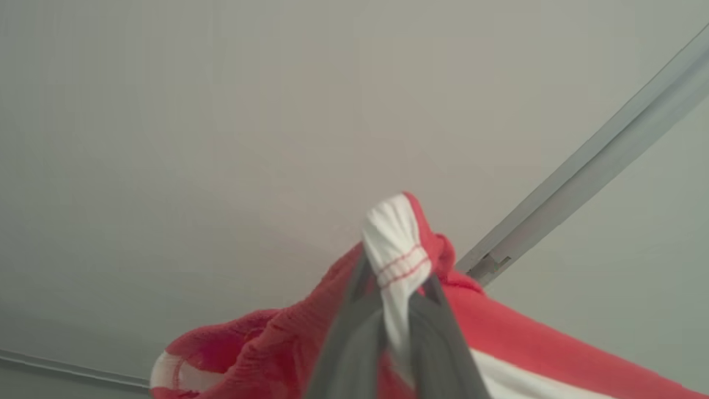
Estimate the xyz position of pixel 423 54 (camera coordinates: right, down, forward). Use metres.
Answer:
(0.055, -0.115, 0.285)

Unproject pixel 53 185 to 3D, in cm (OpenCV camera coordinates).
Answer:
(-25.6, -1.2, 33.3)

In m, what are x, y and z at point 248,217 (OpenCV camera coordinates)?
(-0.103, 0.018, 0.369)

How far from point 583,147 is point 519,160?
0.241 ft

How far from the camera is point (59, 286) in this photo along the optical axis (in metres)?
0.412

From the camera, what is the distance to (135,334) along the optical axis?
468 mm

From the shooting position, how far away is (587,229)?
1.395 feet

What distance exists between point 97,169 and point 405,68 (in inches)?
10.61

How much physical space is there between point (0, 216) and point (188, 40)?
24.8 centimetres

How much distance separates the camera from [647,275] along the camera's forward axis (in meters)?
0.473

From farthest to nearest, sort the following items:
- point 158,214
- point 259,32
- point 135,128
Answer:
point 158,214 → point 135,128 → point 259,32

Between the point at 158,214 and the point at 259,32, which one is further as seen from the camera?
the point at 158,214

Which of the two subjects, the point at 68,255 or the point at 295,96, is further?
the point at 68,255

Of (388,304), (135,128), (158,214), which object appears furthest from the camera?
(158,214)

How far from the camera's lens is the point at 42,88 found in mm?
282

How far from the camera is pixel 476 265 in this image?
1.488 feet

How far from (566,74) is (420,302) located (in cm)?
31.5

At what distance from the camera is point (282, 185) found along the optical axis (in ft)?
1.146

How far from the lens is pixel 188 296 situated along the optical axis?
0.430m

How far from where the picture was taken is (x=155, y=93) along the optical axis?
29.0 centimetres

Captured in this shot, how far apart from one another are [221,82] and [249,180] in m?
0.091

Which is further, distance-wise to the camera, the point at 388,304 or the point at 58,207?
the point at 58,207

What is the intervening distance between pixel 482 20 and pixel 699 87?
260mm
